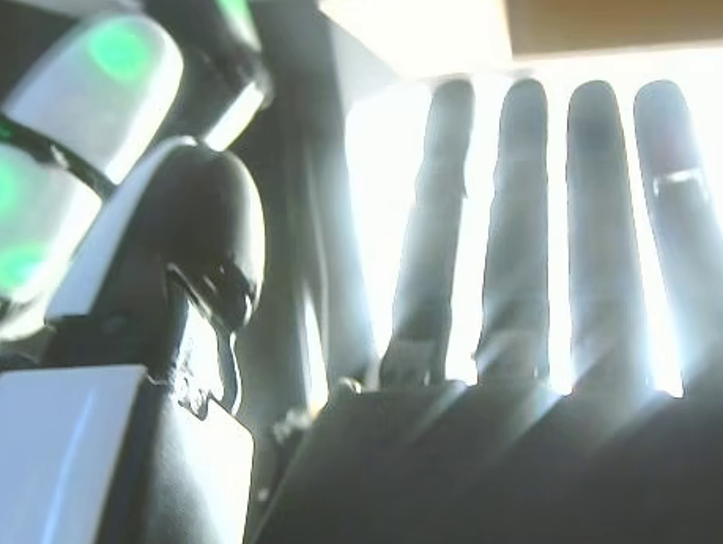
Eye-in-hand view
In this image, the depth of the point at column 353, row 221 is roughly 29.8 in.
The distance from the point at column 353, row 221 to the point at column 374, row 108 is 6.9 in.
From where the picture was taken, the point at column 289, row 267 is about 30.2 in away.
